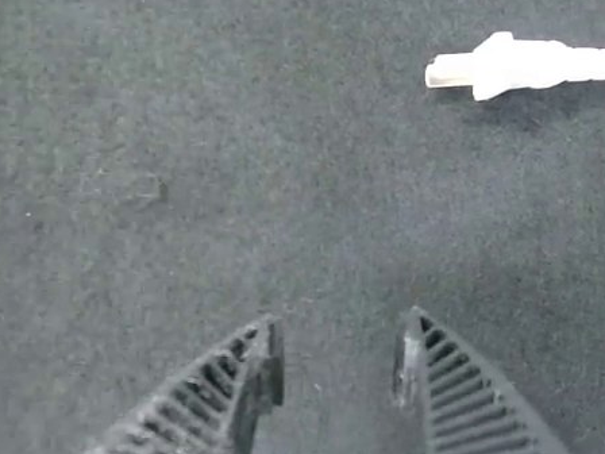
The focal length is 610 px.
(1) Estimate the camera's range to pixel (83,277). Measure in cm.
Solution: about 17.6 centimeters
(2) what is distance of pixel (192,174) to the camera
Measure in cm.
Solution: about 18.0 centimeters
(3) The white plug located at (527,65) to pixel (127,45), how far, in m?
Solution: about 0.117 meters
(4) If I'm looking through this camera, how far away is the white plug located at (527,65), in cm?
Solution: about 16.0 centimeters
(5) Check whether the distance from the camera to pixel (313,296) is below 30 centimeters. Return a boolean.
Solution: true
